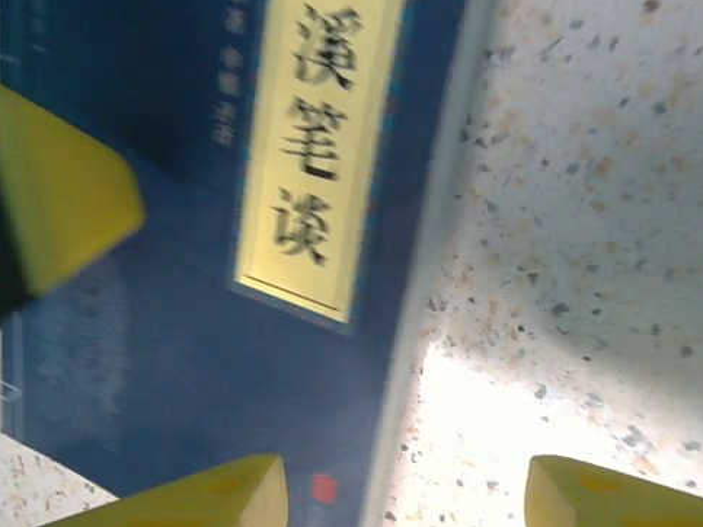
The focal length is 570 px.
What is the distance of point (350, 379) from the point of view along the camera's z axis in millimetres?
129

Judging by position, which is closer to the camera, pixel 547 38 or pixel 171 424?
pixel 547 38

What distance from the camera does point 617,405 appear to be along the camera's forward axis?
109 millimetres

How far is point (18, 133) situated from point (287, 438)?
0.281ft

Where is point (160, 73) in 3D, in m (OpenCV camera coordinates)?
(-0.044, -0.044, 0.135)

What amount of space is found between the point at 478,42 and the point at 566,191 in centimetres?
3.3

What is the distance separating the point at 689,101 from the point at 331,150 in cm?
6.7

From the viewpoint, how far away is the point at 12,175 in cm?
9.6

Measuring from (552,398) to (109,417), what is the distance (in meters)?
0.12

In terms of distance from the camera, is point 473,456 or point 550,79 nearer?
point 550,79

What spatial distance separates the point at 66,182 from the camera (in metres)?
0.10

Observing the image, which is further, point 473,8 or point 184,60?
point 184,60

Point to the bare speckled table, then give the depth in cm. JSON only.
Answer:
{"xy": [657, 207], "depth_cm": 10.0}

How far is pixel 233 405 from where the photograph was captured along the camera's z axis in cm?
14.3

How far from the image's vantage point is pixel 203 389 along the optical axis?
147 millimetres

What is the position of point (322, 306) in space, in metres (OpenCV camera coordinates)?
(-0.006, 0.010, 0.128)

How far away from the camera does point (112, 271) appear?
156 millimetres

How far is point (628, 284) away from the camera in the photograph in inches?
4.11
